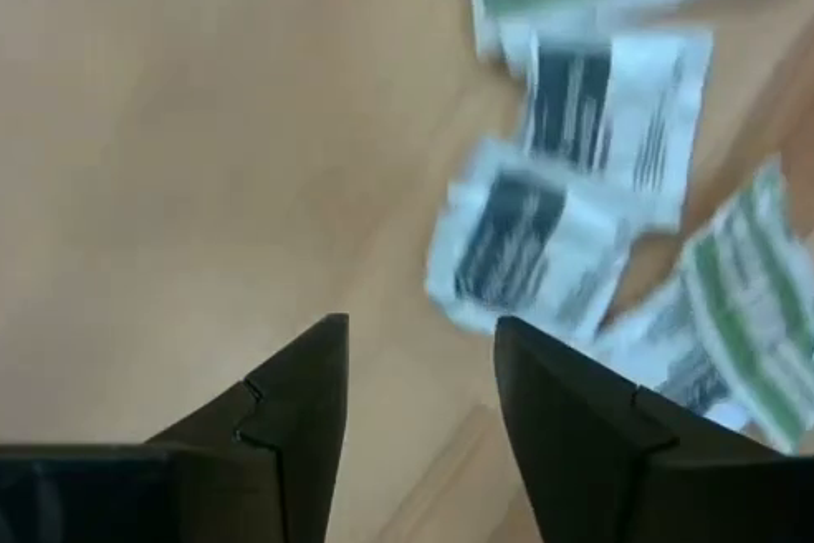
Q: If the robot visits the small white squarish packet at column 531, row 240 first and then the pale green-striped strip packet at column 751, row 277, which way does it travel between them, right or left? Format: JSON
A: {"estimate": "right"}
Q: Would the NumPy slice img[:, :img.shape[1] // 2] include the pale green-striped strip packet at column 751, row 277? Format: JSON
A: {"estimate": "no"}
